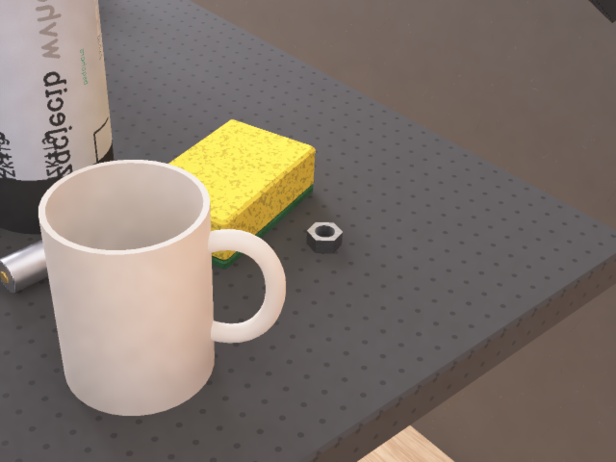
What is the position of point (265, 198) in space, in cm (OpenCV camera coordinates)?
(-2.6, -2.0, 55.3)

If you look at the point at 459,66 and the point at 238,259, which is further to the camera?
the point at 459,66

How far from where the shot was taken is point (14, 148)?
1.724 ft

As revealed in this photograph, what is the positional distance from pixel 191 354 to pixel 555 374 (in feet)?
2.79

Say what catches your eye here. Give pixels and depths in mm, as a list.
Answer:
- mug (143, 295): 401 mm

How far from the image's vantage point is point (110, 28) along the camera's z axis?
0.82m

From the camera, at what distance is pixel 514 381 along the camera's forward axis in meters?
1.25

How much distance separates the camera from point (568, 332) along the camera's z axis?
1.14m

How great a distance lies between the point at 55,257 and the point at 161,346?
6.5cm

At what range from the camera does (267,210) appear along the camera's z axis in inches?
22.06

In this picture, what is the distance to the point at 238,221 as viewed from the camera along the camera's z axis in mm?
532

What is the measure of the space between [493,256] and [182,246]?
0.24 meters

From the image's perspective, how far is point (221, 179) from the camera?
1.824 feet

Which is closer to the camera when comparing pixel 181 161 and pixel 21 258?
pixel 21 258

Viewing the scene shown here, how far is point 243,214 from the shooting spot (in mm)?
535

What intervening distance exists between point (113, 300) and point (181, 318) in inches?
1.41

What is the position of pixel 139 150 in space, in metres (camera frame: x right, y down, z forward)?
(-0.122, -0.058, 0.648)
